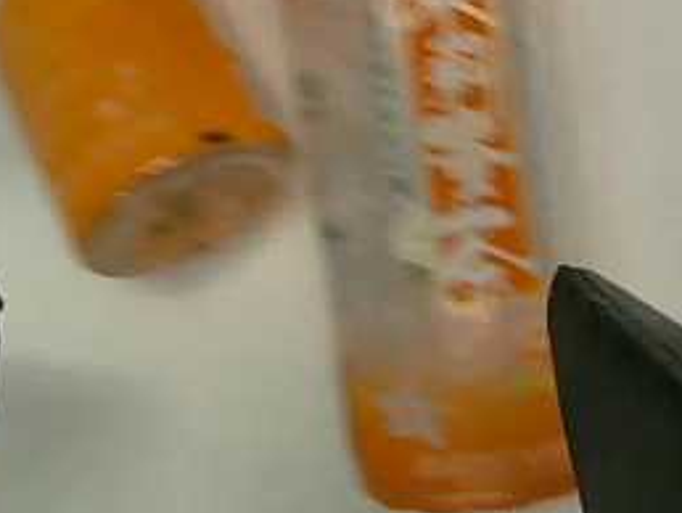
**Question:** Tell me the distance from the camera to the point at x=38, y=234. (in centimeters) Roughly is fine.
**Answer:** 34 cm

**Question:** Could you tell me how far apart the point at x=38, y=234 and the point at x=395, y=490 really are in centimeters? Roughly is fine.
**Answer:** 16 cm

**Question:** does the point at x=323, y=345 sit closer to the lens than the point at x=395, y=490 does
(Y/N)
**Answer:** N

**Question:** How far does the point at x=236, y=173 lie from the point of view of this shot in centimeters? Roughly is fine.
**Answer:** 26 cm

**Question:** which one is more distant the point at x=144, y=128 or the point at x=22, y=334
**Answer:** the point at x=22, y=334

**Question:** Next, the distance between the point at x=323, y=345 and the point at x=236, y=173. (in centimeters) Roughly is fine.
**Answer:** 7 cm

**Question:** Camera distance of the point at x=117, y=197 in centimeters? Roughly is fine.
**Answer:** 25 cm

